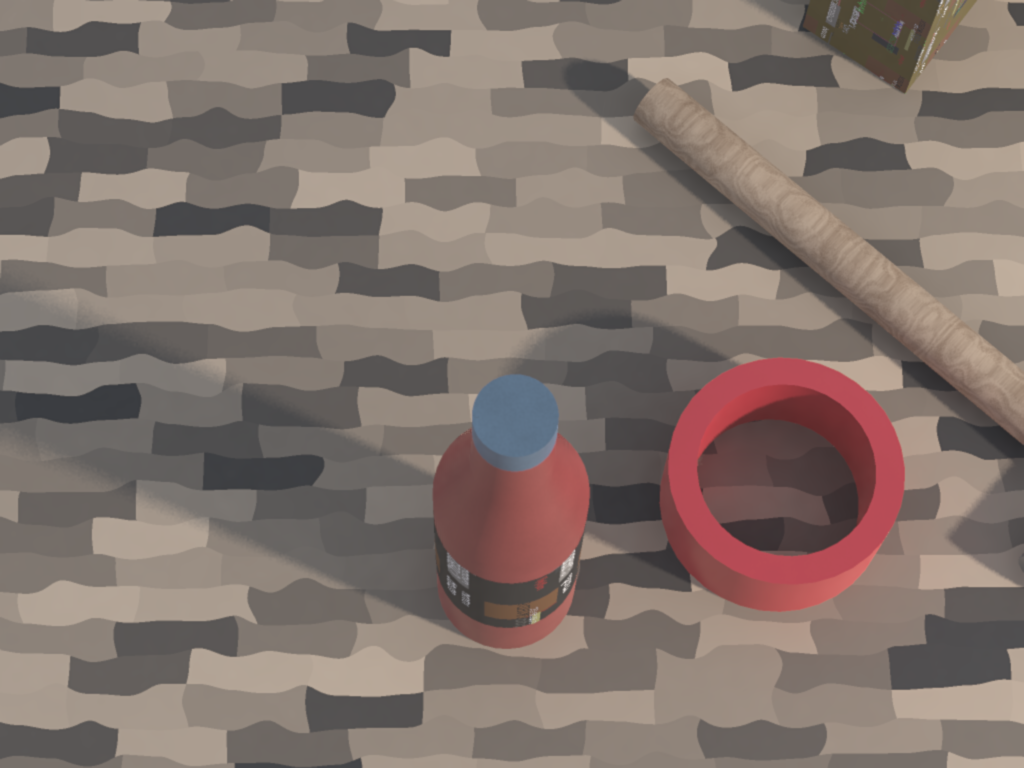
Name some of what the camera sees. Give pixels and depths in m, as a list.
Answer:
- bottle [509, 517]: 0.869 m

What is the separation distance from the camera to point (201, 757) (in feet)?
3.306

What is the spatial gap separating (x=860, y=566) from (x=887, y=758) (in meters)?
0.084

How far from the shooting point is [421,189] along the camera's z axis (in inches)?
43.11

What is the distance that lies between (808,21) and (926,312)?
0.524ft

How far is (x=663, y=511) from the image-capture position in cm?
103.6

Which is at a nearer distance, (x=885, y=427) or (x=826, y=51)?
(x=885, y=427)

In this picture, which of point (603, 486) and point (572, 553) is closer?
point (572, 553)

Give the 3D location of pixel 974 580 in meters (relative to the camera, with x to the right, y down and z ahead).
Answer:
(0.202, 0.086, 1.039)

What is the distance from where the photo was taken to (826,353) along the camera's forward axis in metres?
1.072

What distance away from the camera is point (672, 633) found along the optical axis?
102.9 cm

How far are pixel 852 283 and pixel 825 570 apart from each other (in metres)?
0.144

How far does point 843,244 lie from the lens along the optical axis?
41.81 inches

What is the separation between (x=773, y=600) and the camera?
1.014 m

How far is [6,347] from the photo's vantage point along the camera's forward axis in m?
1.067

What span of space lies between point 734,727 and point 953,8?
340 mm

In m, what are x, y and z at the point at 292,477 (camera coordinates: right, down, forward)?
(-0.097, 0.041, 1.049)
